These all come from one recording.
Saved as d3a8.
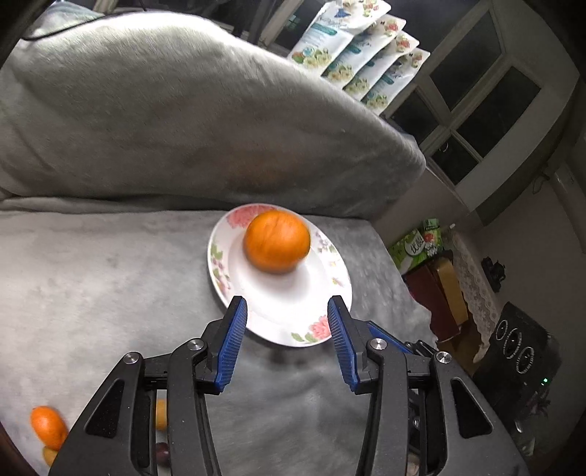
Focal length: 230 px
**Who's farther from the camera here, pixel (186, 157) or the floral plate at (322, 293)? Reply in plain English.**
Farther: the floral plate at (322, 293)

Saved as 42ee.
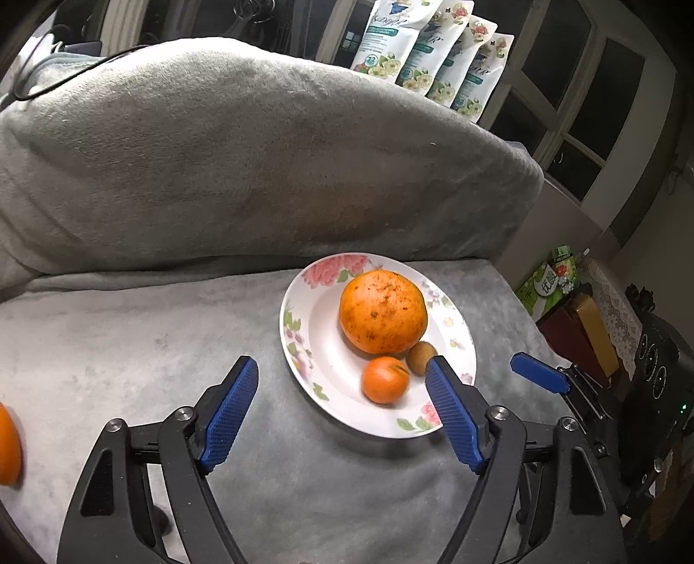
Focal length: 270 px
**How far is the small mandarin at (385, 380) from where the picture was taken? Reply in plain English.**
Close to 0.181 metres.

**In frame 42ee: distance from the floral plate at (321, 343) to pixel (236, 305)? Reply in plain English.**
Somewhere around 0.082 metres.

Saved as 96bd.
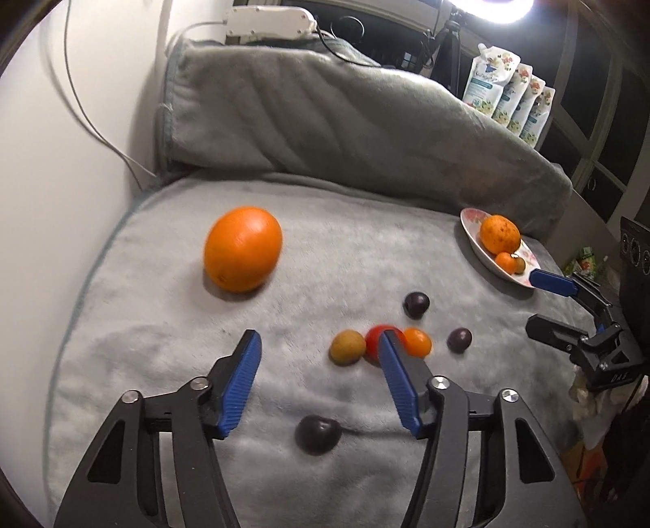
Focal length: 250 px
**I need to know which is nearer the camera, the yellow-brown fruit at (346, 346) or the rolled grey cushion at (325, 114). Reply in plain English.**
Looks like the yellow-brown fruit.

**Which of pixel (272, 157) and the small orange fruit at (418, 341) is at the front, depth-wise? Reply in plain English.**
The small orange fruit at (418, 341) is the nearer one.

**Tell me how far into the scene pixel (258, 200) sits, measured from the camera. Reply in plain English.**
I'd estimate 0.300 metres.

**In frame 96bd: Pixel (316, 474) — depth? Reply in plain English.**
It's roughly 0.116 metres from the lens.

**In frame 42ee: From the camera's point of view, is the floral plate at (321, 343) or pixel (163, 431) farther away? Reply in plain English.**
That would be the floral plate at (321, 343).

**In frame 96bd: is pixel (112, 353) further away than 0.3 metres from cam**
nope

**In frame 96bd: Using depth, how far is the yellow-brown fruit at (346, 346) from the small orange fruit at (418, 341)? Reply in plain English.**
~0.063 metres

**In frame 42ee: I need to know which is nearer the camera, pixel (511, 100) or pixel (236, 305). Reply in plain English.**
The nearer one is pixel (236, 305).

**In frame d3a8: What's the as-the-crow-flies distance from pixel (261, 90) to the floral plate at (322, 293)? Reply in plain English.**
Best guess: 0.235 metres.

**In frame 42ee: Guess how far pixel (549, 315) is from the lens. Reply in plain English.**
0.602 metres from the camera.

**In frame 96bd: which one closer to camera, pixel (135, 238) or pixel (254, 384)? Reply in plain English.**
It looks like pixel (254, 384) is nearer.

